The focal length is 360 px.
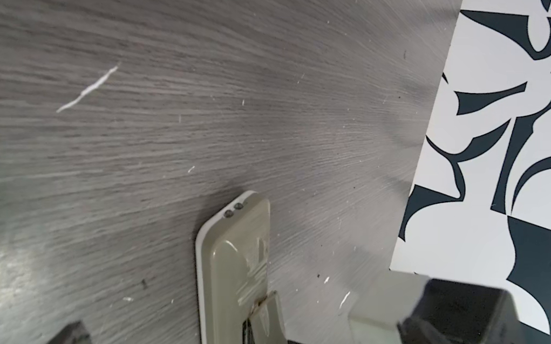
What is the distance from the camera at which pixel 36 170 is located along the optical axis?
102 millimetres

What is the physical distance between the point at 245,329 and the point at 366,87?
223 mm

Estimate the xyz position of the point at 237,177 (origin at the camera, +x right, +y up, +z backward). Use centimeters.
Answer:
(-2.1, -0.2, -19.6)

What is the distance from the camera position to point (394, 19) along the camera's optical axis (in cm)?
34.8

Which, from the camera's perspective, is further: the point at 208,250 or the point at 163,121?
the point at 208,250

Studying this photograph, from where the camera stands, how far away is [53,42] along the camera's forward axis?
0.310 ft

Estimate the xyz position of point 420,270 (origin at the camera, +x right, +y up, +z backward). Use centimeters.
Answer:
(29.0, -18.4, -79.0)

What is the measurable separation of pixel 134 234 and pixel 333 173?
212 mm

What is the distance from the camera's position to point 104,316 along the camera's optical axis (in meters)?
0.144

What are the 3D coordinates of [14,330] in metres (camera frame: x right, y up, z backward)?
(-0.083, -0.047, -0.112)

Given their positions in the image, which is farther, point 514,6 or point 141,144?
point 514,6

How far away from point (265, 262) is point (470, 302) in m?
0.104

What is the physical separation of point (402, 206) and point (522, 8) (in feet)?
1.264

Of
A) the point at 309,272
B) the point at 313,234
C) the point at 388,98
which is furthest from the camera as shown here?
the point at 388,98

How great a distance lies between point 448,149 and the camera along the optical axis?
740 millimetres

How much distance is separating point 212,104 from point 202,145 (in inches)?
0.71

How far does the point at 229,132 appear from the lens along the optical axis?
17.8 centimetres

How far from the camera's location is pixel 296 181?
0.263 meters

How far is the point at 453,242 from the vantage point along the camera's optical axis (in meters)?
0.754

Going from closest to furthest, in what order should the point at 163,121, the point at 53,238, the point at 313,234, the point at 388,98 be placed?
the point at 53,238 < the point at 163,121 < the point at 313,234 < the point at 388,98

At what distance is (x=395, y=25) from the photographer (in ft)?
1.174

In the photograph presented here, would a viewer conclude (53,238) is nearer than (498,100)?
Yes

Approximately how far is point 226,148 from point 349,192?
9.10 inches
